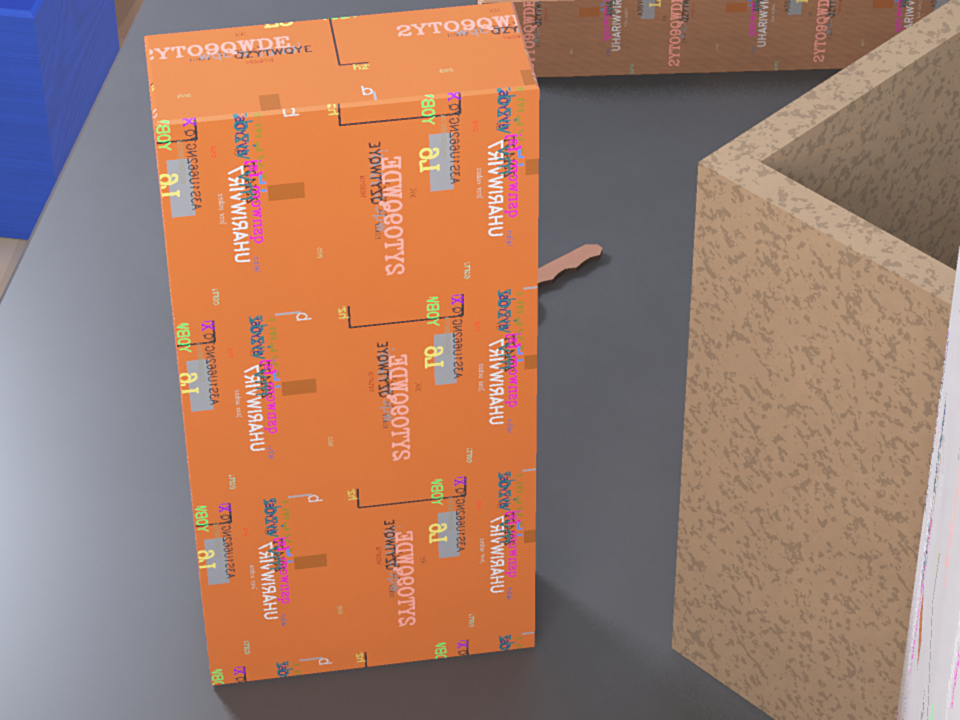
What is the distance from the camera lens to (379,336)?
706mm

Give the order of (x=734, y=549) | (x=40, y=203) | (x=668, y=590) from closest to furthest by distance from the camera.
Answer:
(x=734, y=549)
(x=668, y=590)
(x=40, y=203)

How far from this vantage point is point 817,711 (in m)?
0.75

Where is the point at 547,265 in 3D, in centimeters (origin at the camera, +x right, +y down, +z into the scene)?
(2.2, -3.1, 91.5)

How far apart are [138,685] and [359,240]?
0.17 meters

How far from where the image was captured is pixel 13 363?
884 millimetres

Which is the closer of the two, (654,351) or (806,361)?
(806,361)

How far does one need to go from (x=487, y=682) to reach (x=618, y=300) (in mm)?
171

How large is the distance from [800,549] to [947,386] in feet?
0.70

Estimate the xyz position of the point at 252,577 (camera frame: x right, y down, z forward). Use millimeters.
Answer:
(-61, 58, 754)

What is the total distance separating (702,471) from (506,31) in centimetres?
13.4

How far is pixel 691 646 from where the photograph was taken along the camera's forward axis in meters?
0.78

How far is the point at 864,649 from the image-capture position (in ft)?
2.38

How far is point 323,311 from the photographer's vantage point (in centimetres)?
69.8

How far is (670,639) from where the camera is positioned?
0.79m

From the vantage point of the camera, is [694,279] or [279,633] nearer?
[694,279]

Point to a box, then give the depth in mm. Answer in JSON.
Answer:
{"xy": [355, 332], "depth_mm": 704}

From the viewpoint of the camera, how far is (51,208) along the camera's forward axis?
0.94m
